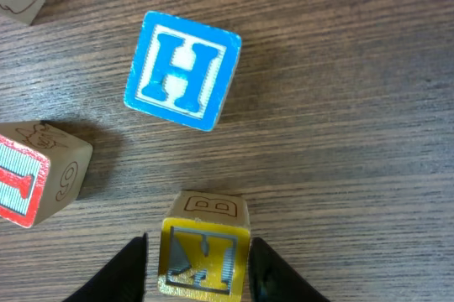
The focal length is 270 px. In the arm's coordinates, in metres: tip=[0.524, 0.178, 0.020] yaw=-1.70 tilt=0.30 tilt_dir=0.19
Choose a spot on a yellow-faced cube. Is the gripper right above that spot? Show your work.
Yellow-faced cube: at (205, 227)
Going straight down, the gripper lands at: (197, 250)
Error right in the image ≈ 0.003 m
Error up in the image ≈ 0.008 m
Image right, in the arm's axes = (cos(yaw), sin(yaw)) = (cos(-1.70), sin(-1.70)) = (-0.129, -0.992)
Image up, in the arm's axes = (-sin(yaw), cos(yaw)) = (0.992, -0.129)
Move = error right × image right + error up × image up = 0.003 × (-0.129, -0.992) + 0.008 × (0.992, -0.129) = (0.008, -0.004) m
New position = tip + move = (0.524, 0.178) + (0.008, -0.004) = (0.532, 0.174) m
Distance to move = √(0.008² + (-0.004)²) = 0.009 m
Lined up (within 0.02 m)? 0.009 < 0.02, so yes
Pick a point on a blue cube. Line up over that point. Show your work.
Blue cube: at (187, 55)
Going straight down, the gripper lands at: (197, 250)
Error right in the image ≈ -0.003 m
Error up in the image ≈ 0.065 m
Image right, in the arm's axes = (cos(yaw), sin(yaw)) = (cos(-1.70), sin(-1.70)) = (-0.129, -0.992)
Image up, in the arm's axes = (-sin(yaw), cos(yaw)) = (0.992, -0.129)
Move = error right × image right + error up × image up = -0.003 × (-0.129, -0.992) + 0.065 × (0.992, -0.129) = (0.065, -0.005) m
New position = tip + move = (0.524, 0.178) + (0.065, -0.005) = (0.589, 0.173) m
Distance to move = √(0.065² + (-0.005)²) = 0.065 m
Lined up already (within 0.02 m)? 0.065 ≥ 0.02, so no
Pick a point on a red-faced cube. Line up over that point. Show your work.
Red-faced cube: at (29, 158)
Going straight down, the gripper lands at: (197, 250)
Error right in the image ≈ -0.060 m
Error up in the image ≈ 0.030 m
Image right, in the arm's axes = (cos(yaw), sin(yaw)) = (cos(-1.70), sin(-1.70)) = (-0.129, -0.992)
Image up, in the arm's axes = (-sin(yaw), cos(yaw)) = (0.992, -0.129)
Move = error right × image right + error up × image up = -0.060 × (-0.129, -0.992) + 0.030 × (0.992, -0.129) = (0.037, 0.056) m
New position = tip + move = (0.524, 0.178) + (0.037, 0.056) = (0.561, 0.234) m
Distance to move = √(0.037² + 0.056²) = 0.067 m
Lined up already (within 0.02 m)? 0.067 ≥ 0.02, so no
